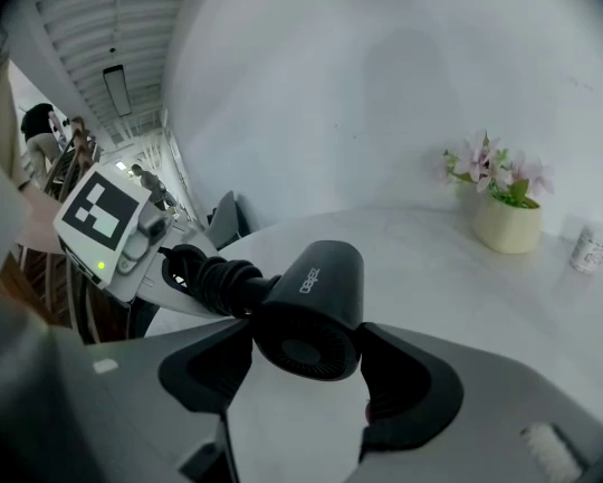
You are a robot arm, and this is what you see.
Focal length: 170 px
Out of the point at (267, 259) and the hair dryer located at (322, 292), which one is the farther away? Reply in plain English.
=> Looks like the point at (267, 259).
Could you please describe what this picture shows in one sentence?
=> A gripper's dark jaws hold a black device with a coiled cord over a white table, with a potted flower arrangement on the right and a black-and-white square marker and people in the background on the left.
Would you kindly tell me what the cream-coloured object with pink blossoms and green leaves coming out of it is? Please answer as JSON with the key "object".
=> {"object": "flower pot"}
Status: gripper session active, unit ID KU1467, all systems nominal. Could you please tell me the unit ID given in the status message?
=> KU1467
